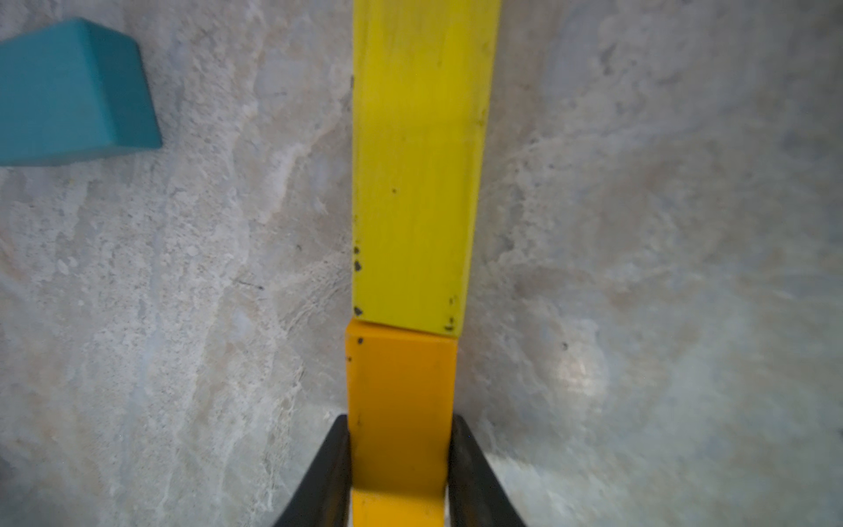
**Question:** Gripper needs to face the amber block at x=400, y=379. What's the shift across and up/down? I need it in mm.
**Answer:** 1 to the left, 29 up

